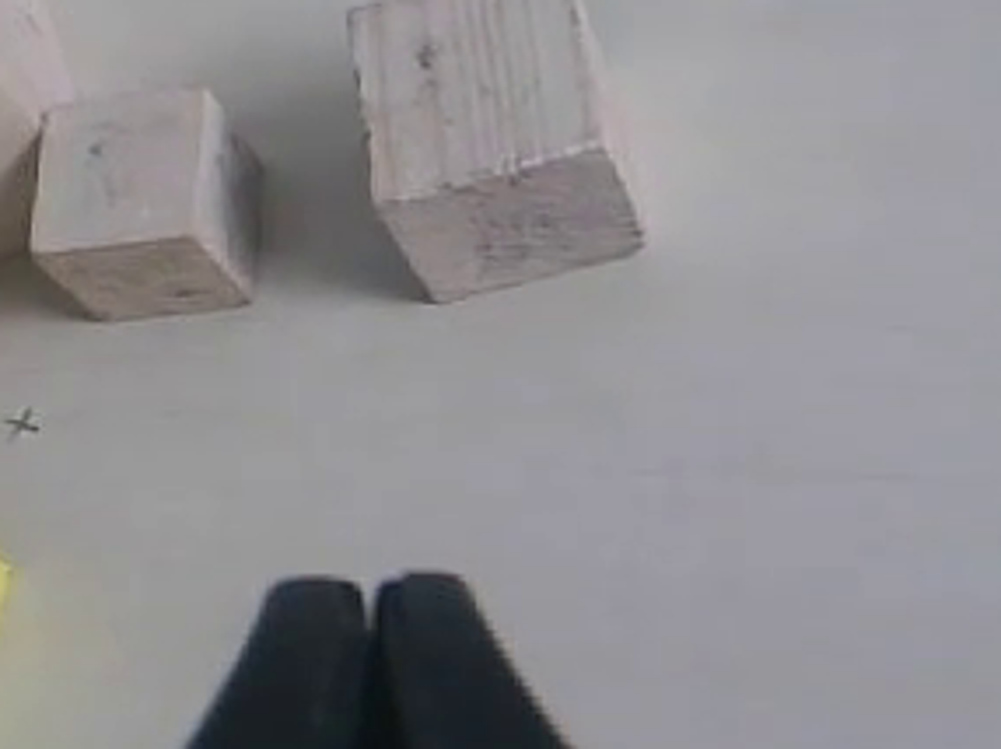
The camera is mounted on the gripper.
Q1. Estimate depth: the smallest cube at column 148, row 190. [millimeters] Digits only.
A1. 380

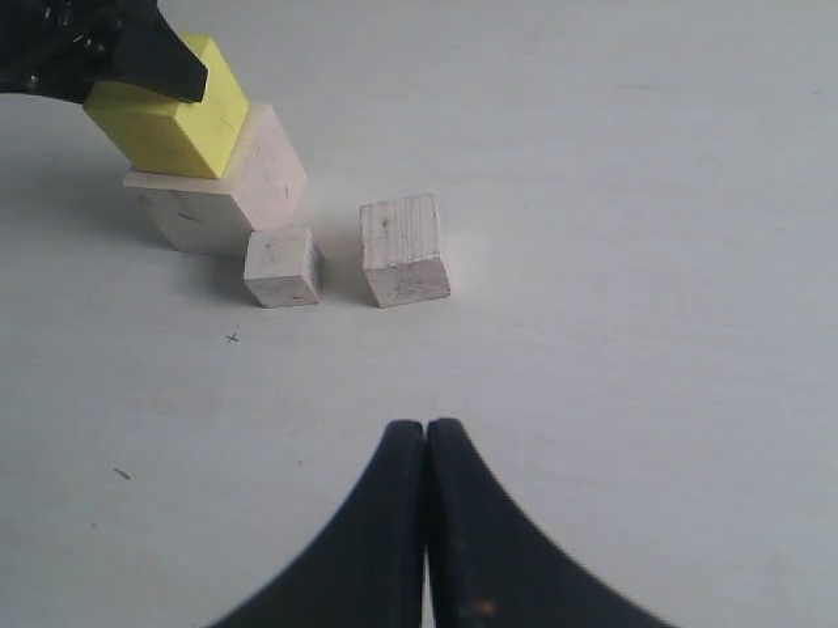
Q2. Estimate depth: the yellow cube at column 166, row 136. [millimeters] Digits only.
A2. 377

